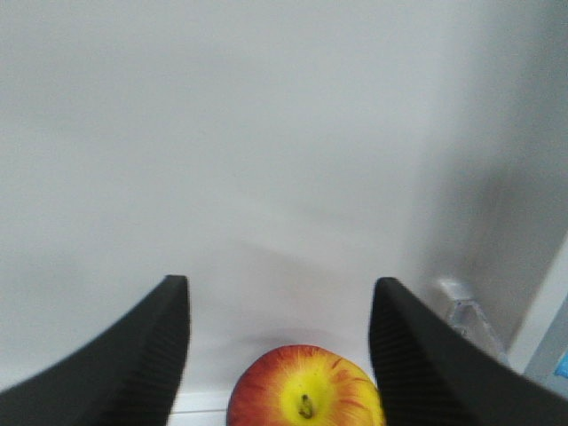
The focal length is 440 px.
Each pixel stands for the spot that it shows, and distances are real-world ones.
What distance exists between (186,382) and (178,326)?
0.507 ft

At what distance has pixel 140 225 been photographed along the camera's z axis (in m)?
0.199

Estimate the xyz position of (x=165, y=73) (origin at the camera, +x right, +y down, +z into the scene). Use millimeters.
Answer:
(-48, -50, 177)

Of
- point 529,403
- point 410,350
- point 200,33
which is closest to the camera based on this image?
point 529,403

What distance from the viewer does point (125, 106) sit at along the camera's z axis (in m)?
0.180

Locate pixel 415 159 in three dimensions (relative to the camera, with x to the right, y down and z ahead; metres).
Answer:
(0.059, -0.017, 0.199)

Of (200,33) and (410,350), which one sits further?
(200,33)

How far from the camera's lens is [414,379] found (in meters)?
0.104

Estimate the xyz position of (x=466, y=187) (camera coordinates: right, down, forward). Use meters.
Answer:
(0.085, -0.004, 0.208)

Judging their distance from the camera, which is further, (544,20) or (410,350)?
(544,20)

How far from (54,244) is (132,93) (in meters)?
0.080

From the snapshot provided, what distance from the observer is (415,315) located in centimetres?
10.4

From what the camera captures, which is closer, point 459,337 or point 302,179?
point 459,337

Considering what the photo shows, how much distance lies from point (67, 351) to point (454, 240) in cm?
21.9

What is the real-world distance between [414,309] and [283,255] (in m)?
0.114

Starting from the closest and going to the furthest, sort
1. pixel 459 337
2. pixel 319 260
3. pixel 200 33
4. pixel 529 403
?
pixel 529 403 → pixel 459 337 → pixel 200 33 → pixel 319 260

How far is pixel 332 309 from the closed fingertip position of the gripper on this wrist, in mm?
118

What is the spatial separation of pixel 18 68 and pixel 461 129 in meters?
0.184

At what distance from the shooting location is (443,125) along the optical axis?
7.49 inches

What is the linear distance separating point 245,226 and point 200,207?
23mm

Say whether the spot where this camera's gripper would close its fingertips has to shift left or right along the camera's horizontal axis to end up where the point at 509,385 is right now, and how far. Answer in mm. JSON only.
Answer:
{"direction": "right", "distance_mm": 36}

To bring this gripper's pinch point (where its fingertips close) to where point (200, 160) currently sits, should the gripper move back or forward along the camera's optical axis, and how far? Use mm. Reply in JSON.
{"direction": "forward", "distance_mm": 69}

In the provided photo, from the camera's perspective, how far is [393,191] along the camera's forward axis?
8.12 inches

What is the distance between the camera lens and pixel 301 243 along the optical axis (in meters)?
0.212

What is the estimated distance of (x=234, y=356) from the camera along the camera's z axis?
24.3 centimetres

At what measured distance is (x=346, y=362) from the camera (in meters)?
0.201

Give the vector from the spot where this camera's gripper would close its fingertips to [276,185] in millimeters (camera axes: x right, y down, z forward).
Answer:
(-4, -35, 74)
